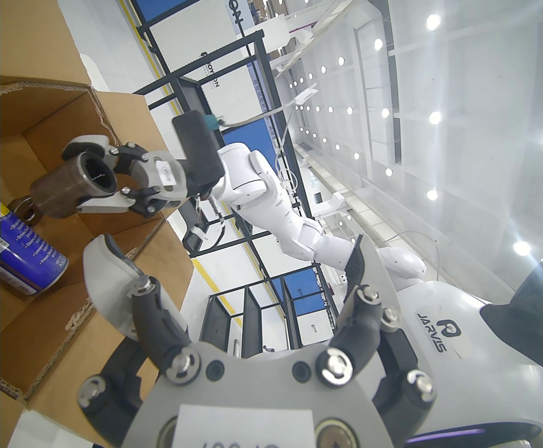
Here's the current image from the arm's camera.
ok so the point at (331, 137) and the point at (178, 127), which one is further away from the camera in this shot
the point at (331, 137)
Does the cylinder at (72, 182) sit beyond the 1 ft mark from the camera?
no
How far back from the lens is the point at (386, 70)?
13.1 ft
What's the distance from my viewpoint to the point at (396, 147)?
15.5 ft
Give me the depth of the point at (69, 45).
0.8 ft
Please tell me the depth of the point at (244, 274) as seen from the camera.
10.4 ft
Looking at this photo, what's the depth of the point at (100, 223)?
1.2 ft
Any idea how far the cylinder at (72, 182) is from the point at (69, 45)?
0.7 ft
